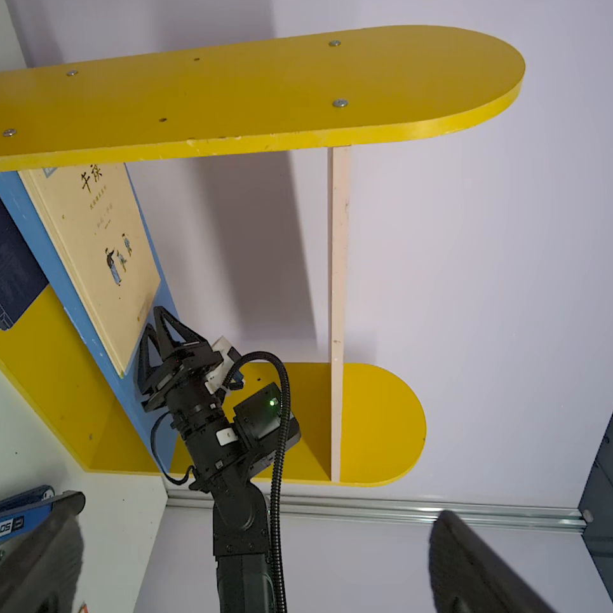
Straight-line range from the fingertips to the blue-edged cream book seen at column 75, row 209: 39.2 cm.
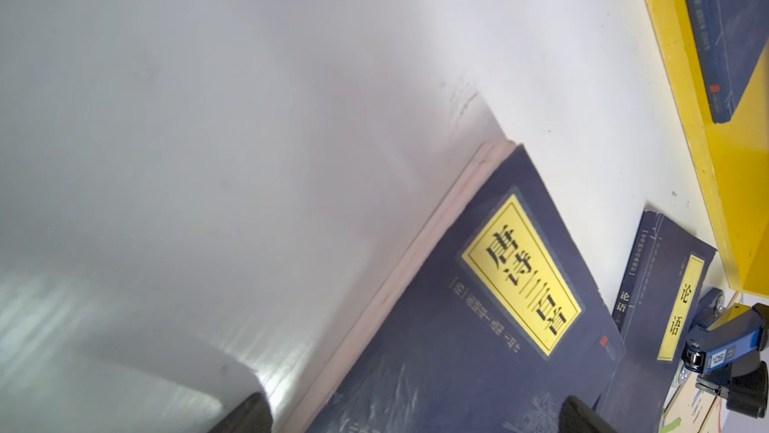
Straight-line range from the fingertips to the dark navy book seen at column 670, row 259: 26.2 cm.
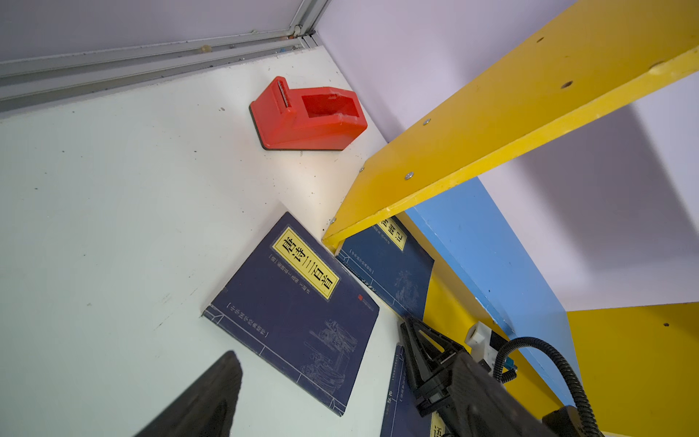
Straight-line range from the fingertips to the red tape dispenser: 28.5 cm.
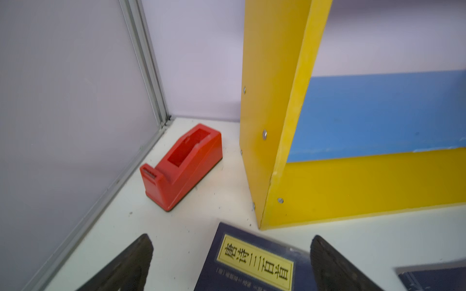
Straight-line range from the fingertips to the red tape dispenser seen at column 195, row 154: 20.4 cm.
